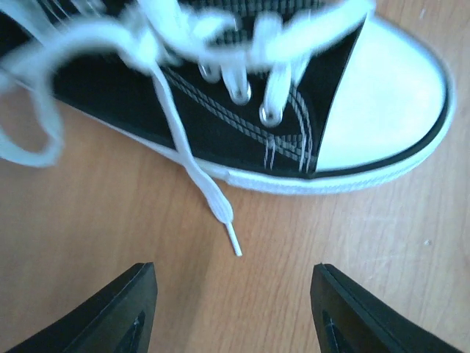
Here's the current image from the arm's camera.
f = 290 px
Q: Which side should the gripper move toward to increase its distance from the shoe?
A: Left.
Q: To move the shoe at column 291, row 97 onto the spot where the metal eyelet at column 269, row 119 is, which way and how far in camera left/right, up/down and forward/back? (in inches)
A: 0.3 in to the left, 0.3 in down, 0.1 in forward.
